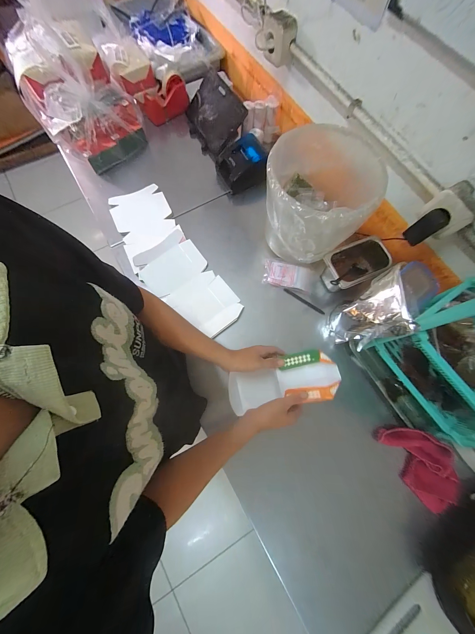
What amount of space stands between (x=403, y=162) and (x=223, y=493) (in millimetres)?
1548

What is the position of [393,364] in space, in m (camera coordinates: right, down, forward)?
(0.400, 0.121, 0.585)

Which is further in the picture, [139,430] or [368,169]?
[368,169]

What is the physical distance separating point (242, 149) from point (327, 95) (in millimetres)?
261

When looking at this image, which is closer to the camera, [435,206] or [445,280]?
[435,206]

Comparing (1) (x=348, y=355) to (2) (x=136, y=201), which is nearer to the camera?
(1) (x=348, y=355)

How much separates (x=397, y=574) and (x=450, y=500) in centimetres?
19.8

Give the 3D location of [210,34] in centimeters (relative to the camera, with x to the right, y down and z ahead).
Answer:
(-10.1, -105.0, 84.9)

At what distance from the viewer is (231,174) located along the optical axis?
735 mm

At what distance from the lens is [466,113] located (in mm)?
400

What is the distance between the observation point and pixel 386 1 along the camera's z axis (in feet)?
1.339

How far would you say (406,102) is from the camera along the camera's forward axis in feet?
1.551

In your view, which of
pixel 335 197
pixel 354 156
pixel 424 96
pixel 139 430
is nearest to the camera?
pixel 139 430

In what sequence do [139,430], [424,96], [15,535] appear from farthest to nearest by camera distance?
[424,96] > [139,430] > [15,535]

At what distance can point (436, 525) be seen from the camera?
50.6cm

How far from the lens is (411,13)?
38.8 centimetres

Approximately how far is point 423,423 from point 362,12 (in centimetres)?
90.9

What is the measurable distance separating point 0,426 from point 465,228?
0.758 metres

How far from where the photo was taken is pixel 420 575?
49.2 centimetres

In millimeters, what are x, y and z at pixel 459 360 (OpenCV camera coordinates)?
(443, 87, 454)

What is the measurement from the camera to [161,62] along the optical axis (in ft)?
2.618

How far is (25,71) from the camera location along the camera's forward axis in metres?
0.670

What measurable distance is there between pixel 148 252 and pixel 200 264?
152 mm
